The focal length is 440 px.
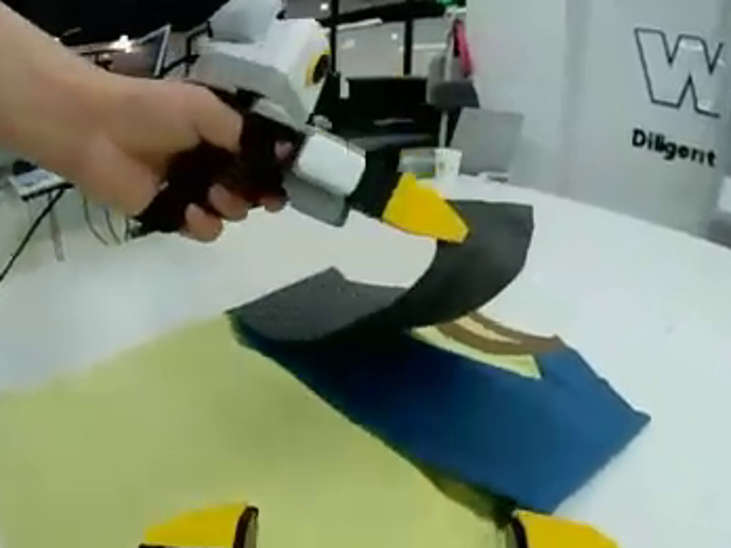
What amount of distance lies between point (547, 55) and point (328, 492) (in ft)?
8.791

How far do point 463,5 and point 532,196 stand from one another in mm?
3139

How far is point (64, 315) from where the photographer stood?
41.9cm

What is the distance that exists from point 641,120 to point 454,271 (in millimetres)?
2622

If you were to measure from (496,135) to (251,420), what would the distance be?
7.906 feet

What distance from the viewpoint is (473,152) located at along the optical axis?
2502mm

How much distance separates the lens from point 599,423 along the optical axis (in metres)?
0.269

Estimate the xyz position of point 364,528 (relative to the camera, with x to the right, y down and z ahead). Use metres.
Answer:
(-0.001, 0.131, 0.203)

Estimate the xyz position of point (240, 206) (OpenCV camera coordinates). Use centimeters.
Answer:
(-7.3, -4.0, 25.1)

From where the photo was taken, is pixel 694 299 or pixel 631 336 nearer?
pixel 631 336

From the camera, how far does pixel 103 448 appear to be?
244 millimetres

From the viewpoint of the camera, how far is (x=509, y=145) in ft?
7.602

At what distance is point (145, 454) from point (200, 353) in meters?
0.122

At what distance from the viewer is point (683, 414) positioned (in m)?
0.276

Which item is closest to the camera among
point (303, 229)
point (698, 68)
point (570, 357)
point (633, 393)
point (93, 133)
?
point (93, 133)

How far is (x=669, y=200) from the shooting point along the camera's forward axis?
2134 mm

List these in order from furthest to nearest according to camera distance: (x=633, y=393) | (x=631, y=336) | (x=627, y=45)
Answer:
1. (x=627, y=45)
2. (x=631, y=336)
3. (x=633, y=393)

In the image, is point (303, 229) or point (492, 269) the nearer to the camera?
point (492, 269)

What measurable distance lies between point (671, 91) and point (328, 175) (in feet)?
8.795

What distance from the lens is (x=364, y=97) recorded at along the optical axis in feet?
11.504

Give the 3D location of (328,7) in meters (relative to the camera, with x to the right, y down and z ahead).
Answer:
(-0.417, -3.004, 4.338)

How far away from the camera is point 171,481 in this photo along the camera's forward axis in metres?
0.225

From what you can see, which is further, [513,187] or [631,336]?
[513,187]
